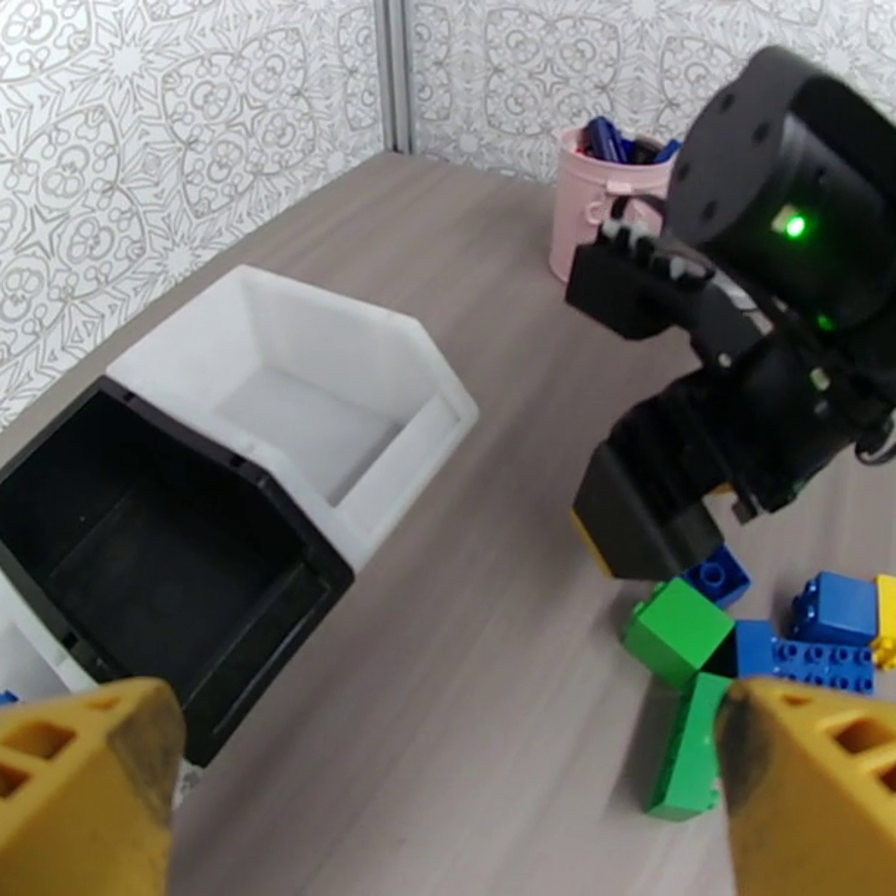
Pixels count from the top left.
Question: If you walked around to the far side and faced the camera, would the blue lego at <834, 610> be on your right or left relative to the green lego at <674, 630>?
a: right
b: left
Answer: b

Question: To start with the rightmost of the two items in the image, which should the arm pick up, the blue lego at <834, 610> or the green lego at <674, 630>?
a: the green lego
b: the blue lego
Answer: b

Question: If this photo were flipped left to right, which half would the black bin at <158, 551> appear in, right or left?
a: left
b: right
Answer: b

